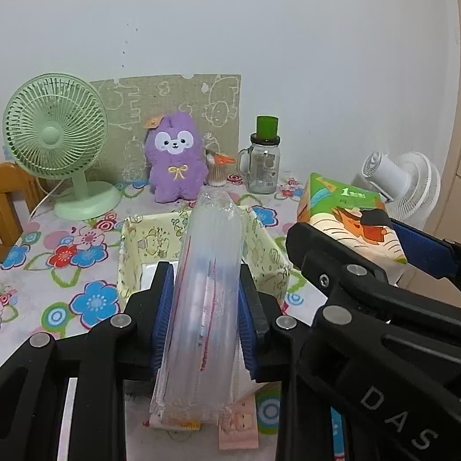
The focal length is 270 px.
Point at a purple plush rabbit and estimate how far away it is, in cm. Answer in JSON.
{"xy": [174, 161], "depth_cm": 62.0}
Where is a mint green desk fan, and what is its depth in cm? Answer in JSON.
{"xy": [53, 140], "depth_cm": 43.5}
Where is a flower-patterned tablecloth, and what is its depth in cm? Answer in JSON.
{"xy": [44, 288], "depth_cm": 38.3}
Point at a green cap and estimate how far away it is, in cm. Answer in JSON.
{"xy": [267, 128], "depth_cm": 60.4}
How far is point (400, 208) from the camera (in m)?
0.682
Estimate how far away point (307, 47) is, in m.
0.643
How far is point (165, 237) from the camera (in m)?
0.416
